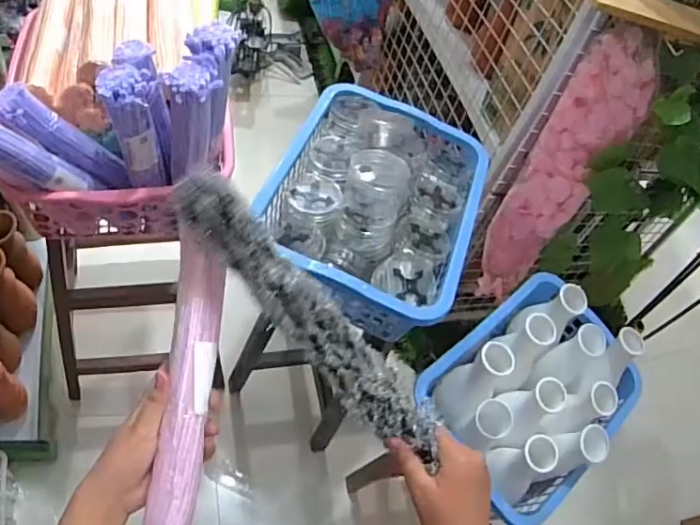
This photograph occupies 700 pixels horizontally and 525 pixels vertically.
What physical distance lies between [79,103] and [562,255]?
3.828 feet

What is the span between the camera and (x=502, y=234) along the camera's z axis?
3.637ft

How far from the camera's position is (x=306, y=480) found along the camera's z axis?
138.6cm

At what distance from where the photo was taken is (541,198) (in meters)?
1.018

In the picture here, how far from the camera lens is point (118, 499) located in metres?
0.412

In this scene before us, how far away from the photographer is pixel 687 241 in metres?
2.348

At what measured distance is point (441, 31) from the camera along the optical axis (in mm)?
1385

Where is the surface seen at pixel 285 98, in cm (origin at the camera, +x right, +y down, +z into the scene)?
(-24.3, -64.7, 219.8)

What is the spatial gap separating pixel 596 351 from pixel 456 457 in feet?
1.810

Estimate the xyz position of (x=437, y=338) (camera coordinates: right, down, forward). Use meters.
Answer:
(0.266, 0.226, 1.709)

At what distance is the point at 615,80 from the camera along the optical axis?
830 mm

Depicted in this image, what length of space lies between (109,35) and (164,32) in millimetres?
75

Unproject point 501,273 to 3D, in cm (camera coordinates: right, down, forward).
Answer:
(31.2, 2.3, 115.8)

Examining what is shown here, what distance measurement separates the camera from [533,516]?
0.829m

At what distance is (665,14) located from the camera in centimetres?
74.0
